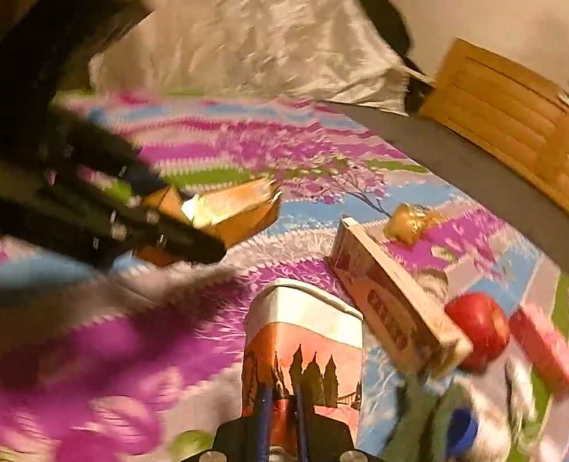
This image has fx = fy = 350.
Tell which is farther away: the spot at [446, 187] or the spot at [346, 66].
A: the spot at [346, 66]
B: the spot at [446, 187]
A
Depth reading at the spot at [540, 182]?
A: 0.9m
B: 0.4m
C: 1.3m
D: 0.6m
C
Find the depth of the spot at [403, 20].
A: 1.0m
B: 3.3m
C: 1.8m
C
The spot at [358, 30] and the spot at [274, 312]: which is further from the camera?
A: the spot at [274, 312]
B: the spot at [358, 30]
B
Say how far the spot at [358, 30] is from the spot at [274, 312].
A: 1.1m
B: 1.7m
B
